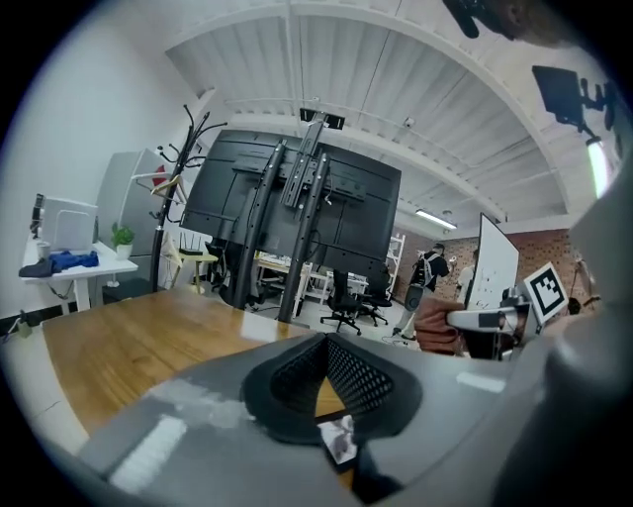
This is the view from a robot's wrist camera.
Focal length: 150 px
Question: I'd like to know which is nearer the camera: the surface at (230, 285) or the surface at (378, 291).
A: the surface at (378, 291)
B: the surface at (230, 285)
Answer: B

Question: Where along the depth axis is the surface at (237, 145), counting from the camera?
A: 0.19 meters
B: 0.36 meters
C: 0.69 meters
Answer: C

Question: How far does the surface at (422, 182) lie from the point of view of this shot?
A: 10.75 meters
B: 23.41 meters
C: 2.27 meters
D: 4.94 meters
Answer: C

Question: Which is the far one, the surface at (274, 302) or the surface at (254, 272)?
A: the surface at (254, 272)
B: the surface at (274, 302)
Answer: B

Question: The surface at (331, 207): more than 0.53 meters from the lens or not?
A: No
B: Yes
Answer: B

